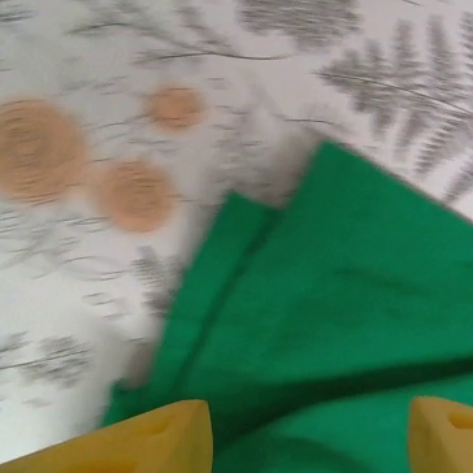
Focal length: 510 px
Question: need to line the fingers up with the green cloth near (400, 313), which way, left or right?
Answer: Pretty sure it's right.

